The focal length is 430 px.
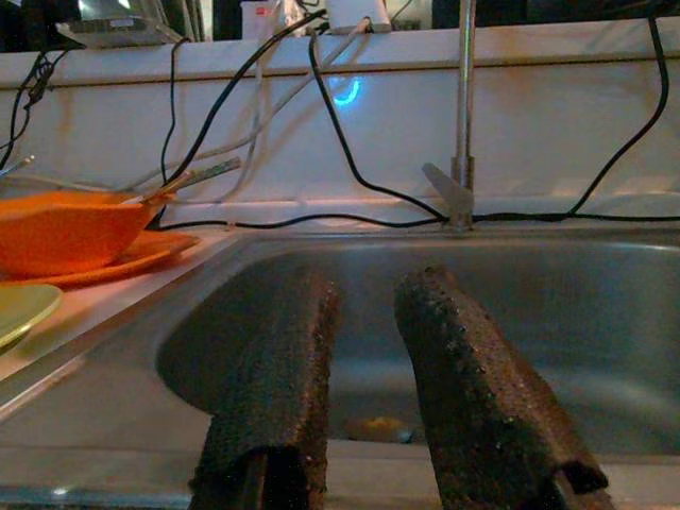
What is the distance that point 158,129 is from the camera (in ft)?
1.775

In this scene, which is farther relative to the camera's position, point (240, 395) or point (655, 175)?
point (655, 175)

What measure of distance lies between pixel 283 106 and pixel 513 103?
28.1 cm

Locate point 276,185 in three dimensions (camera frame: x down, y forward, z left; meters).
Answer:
(-0.086, 0.555, 0.081)

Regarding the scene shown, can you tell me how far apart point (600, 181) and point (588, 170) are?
0.075 ft

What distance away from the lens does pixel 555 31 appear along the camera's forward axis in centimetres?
47.5

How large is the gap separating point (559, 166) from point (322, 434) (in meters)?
0.563

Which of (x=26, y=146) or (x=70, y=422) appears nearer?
(x=70, y=422)

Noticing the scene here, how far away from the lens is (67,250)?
332mm

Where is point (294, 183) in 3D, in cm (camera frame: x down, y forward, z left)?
(-8.8, 55.3, 5.7)

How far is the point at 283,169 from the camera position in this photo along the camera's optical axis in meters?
0.548

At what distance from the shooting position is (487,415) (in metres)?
0.061

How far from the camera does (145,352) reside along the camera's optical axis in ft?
0.705

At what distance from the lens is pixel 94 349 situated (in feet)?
0.708

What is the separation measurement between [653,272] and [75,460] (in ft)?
1.644

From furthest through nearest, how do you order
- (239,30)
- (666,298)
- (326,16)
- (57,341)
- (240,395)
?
(239,30), (326,16), (666,298), (57,341), (240,395)

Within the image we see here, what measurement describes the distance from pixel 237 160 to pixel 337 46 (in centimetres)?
20.3

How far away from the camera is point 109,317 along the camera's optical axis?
26.2 centimetres

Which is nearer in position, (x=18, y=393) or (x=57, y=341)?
(x=18, y=393)

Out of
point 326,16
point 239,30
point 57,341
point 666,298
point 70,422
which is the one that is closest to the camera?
point 70,422

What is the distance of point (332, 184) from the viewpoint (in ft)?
1.801

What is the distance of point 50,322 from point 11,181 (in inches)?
17.49

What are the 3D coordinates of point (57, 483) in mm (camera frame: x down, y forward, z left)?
(66, 121, 80)
